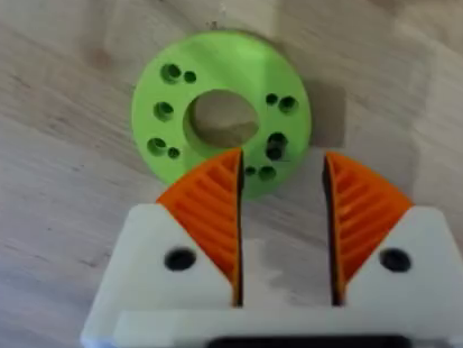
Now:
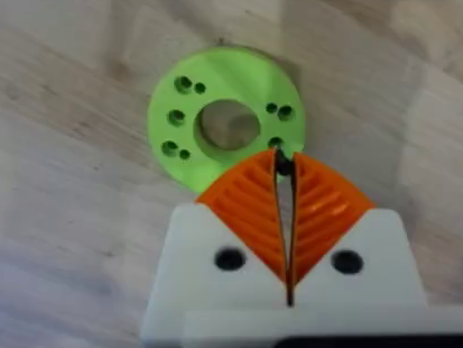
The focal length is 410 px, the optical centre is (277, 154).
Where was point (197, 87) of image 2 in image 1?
[187, 75]
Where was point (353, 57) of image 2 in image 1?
[364, 41]
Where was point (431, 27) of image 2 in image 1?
[452, 6]
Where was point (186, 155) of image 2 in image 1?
[175, 154]
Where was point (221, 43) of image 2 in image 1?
[214, 26]
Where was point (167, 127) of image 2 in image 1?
[154, 122]
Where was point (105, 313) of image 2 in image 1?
hidden
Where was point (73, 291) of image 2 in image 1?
[55, 305]
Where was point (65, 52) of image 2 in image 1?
[38, 38]
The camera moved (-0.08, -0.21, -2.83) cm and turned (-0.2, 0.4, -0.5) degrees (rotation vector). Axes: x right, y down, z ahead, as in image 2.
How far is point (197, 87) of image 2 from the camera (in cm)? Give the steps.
In image 1: (187, 75)
Lens distortion: small
Corrected for the turn = (187, 75) rotated by (0.2, -0.4, 0.5) degrees = (185, 73)
Shift in y = 73 - 87 = -14 px
Pixels from centre = 73 - 154 = -81 px
Depth = (focal length * move down - pixels from centre * move ahead) / shift = (410 * (-0.21) - (-81) * (-2.83)) / (-14) = (-86.1 - 229.23) / (-14) = -315.33 / (-14) = 22.5 cm
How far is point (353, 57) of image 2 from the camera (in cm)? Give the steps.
In image 1: (364, 41)
Lens distortion: small
Corrected for the turn = (364, 41) rotated by (0.2, -0.4, 0.5) degrees = (362, 40)
Shift in y = 40 - 57 = -17 px
Pixels from centre = 40 - 154 = -114 px
Depth = (focal length * move down - pixels from centre * move ahead) / shift = (410 * (-0.21) - (-114) * (-2.83)) / (-17) = (-86.1 - 322.62) / (-17) = -408.72 / (-17) = 24.0 cm
